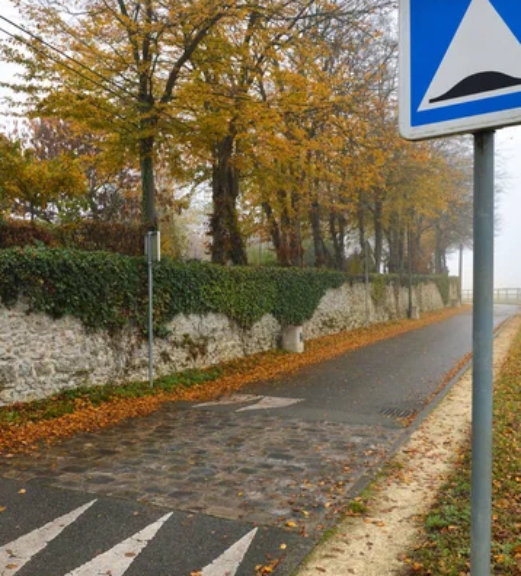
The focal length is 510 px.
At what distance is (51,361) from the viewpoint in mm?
8585

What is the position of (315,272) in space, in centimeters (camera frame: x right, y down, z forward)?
(203, -53, 1904)

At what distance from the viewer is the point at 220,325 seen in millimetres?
12876

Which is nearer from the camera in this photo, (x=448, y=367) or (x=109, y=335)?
(x=109, y=335)

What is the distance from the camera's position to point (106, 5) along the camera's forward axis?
41.7 feet

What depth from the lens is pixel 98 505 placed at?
15.1ft

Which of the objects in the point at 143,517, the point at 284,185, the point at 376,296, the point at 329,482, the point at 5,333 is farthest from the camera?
the point at 376,296

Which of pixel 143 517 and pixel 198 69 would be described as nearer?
pixel 143 517

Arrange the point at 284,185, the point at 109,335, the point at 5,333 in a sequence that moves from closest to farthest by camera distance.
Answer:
the point at 5,333 → the point at 109,335 → the point at 284,185

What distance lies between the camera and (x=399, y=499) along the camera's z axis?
4735mm

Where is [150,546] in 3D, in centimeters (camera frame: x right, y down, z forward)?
(-85, 201, 385)

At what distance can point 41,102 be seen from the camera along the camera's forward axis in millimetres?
12041

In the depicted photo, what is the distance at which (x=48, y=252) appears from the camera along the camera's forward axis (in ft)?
28.4

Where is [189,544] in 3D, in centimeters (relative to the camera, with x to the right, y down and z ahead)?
(-55, 200, 386)

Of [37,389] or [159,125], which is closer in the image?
[37,389]

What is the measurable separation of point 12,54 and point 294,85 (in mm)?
6459

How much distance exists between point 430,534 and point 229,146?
44.4 ft

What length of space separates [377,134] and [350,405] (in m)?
12.4

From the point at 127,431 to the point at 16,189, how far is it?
47.5 feet

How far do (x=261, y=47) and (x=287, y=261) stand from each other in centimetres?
864

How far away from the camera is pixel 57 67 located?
1168cm

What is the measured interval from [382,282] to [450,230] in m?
20.7

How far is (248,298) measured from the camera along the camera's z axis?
14.1 metres
